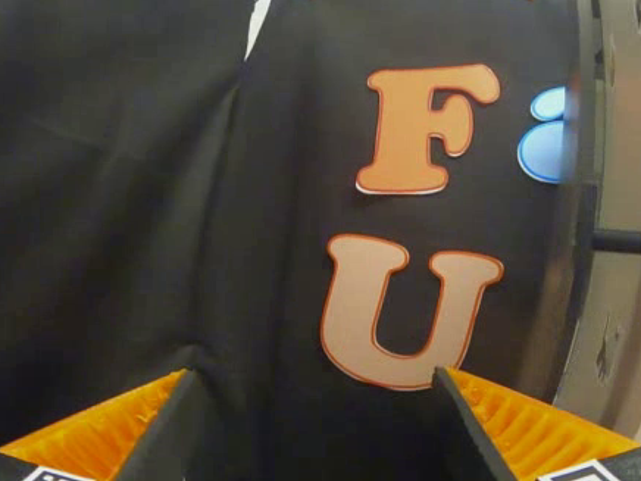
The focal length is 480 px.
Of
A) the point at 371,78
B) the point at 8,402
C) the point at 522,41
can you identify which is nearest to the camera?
the point at 8,402

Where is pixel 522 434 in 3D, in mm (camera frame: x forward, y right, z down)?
(109, 52, 62)

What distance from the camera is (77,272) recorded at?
2.111 ft

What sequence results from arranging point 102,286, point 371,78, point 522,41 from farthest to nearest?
point 371,78, point 522,41, point 102,286

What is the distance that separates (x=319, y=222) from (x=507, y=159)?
1.265 ft

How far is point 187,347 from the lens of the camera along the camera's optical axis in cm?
88.7

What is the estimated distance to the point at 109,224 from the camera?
695 millimetres

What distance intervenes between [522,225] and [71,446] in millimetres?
808

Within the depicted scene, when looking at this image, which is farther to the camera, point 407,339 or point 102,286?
point 407,339

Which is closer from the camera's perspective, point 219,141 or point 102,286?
point 102,286

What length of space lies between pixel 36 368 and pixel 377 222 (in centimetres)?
65.2

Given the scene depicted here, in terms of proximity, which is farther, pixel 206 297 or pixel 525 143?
pixel 206 297

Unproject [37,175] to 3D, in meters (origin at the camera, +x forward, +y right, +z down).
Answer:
(0.557, -0.388, -0.082)

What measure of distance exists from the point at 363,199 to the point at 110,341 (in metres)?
0.546

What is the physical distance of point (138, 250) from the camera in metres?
0.765

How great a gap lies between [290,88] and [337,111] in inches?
5.29

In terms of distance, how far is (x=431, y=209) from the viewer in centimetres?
84.7

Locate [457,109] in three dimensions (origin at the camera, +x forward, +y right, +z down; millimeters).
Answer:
(848, 269, -279)

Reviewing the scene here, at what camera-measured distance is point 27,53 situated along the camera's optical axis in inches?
19.43

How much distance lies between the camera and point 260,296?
0.933 m

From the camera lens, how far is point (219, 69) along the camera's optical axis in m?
0.938

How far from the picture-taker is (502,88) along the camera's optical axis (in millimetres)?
820

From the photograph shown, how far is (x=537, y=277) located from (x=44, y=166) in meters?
0.808
